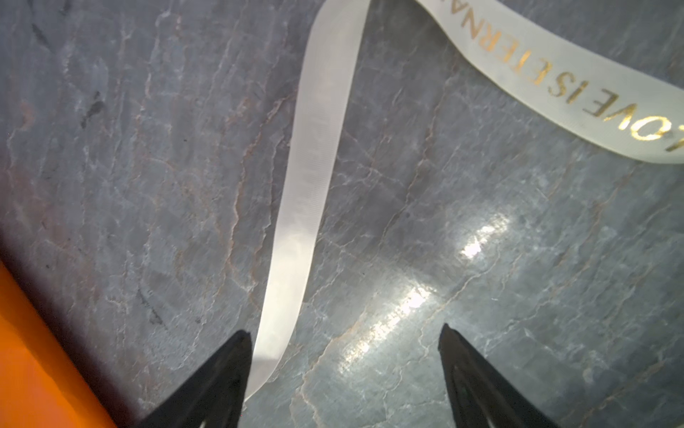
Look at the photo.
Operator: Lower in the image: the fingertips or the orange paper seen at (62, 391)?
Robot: The orange paper seen at (62, 391) is lower in the image.
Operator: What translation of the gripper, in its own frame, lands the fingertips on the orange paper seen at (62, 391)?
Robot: Looks like 211 mm to the left, 110 mm down and 43 mm forward.
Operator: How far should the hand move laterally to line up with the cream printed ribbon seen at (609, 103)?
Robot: 115 mm to the right or so.
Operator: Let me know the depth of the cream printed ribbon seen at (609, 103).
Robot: Close to 103 mm.
